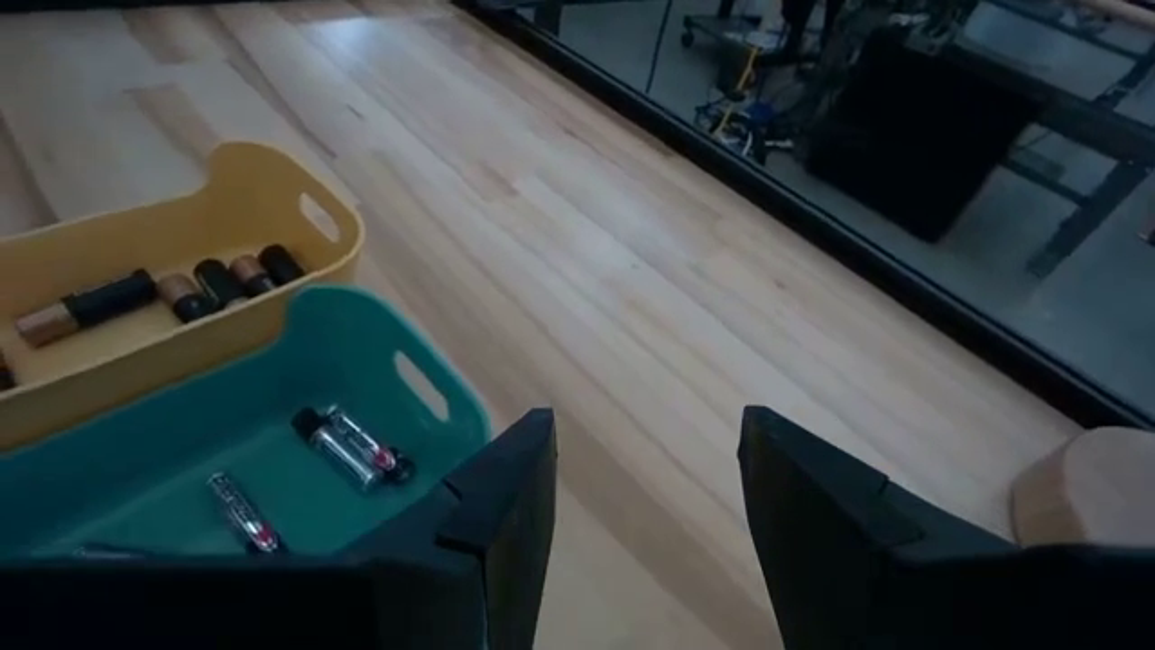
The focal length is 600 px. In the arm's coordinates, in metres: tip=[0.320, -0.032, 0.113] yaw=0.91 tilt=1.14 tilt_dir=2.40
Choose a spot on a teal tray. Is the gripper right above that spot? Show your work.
Teal tray: pixel (390, 362)
Going straight down, the gripper lands at: (547, 647)
Error right in the picture: about -0.068 m
Error up in the picture: about 0.083 m
Picture right, in the arm's axes = (cos(yaw), sin(yaw)) = (cos(0.91), sin(0.91)) = (0.614, 0.790)
Picture up, in the arm's axes = (-sin(yaw), cos(yaw)) = (-0.790, 0.614)
Move = error right * picture right + error up * picture up = -0.068 * (0.614, 0.790) + 0.083 * (-0.790, 0.614) = (-0.107, -0.003) m
Target = tip + move = (0.320, -0.032) + (-0.107, -0.003) = (0.213, -0.035) m
Distance to move = sqrt((-0.107)^2 + (-0.003)^2) = 0.107 m
Lined up (within 0.02 m)? 0.107 >= 0.02, so no
